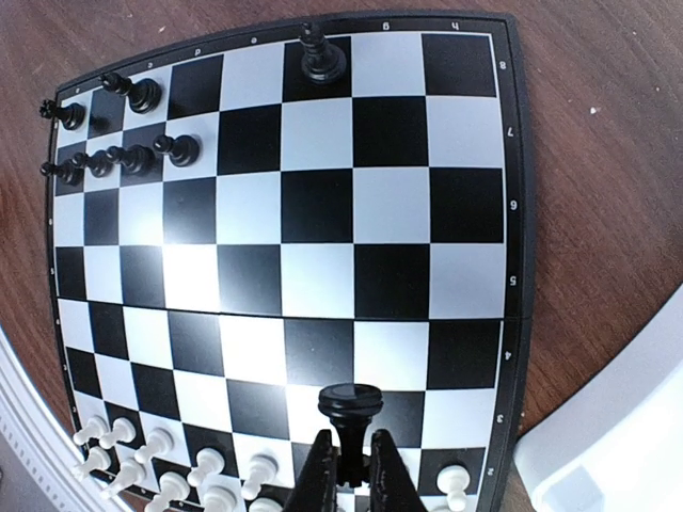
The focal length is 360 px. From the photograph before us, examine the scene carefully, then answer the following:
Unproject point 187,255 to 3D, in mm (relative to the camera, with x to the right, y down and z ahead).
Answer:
(-76, 1, 162)

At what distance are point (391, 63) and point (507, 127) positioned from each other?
0.057 meters

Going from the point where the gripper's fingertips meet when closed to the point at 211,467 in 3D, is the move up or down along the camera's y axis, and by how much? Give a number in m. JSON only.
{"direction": "down", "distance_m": 0.059}

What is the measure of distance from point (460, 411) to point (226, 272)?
124mm

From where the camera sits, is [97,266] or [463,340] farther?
[97,266]

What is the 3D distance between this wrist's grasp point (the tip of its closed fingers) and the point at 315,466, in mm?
23

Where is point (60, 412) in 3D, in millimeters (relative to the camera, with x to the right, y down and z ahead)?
(-231, 128, 209)

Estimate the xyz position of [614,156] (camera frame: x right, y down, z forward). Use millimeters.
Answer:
(136, -49, 145)

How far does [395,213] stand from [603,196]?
10.8cm

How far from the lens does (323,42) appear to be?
0.408 feet

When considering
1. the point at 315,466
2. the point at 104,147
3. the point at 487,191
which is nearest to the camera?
the point at 315,466

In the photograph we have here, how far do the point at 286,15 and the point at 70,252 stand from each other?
18.5 cm

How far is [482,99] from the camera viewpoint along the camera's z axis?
139 mm

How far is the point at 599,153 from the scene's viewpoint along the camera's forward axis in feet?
0.479

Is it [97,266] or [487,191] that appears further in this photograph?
[97,266]

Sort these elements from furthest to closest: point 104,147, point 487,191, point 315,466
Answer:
point 104,147
point 487,191
point 315,466

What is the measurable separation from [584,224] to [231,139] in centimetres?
17.3

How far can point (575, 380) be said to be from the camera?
154 millimetres

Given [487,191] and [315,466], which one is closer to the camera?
[315,466]

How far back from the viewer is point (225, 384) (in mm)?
163

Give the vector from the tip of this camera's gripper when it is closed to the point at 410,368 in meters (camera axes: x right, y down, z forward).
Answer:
(0.026, -0.005, 0.058)

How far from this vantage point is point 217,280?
16.0cm

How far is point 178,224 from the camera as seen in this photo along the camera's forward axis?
0.161 m

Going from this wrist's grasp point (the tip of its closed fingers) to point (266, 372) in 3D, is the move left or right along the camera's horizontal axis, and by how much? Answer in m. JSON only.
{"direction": "left", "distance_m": 0.039}

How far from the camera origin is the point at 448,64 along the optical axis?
0.139m

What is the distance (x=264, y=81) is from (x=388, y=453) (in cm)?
15.5

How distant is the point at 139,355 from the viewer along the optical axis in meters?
0.170
